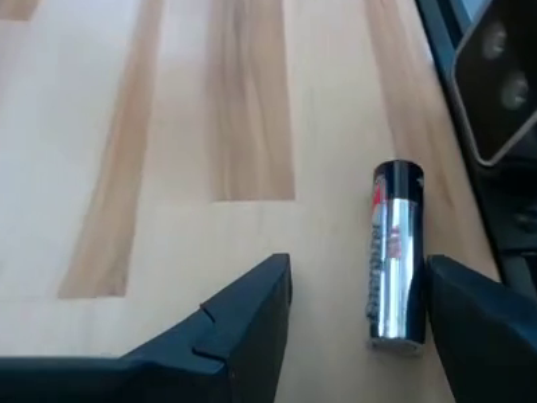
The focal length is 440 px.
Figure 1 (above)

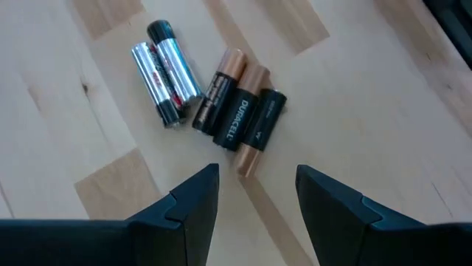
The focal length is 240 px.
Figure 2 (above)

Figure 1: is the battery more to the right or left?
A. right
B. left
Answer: A
